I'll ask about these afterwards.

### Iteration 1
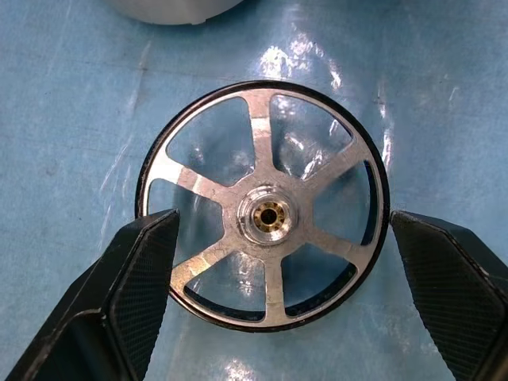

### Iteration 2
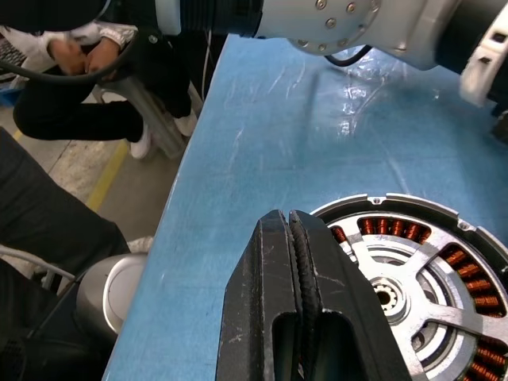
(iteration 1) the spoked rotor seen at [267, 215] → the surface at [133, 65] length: 3.7 inches
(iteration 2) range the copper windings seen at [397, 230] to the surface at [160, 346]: 5.2 inches
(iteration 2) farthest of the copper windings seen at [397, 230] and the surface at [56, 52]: The surface at [56, 52]
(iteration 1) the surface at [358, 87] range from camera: 5.1 inches
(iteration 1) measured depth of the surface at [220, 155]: 5.1 inches
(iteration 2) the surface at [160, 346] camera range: 6.5 inches
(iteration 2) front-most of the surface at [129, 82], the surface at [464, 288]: The surface at [464, 288]
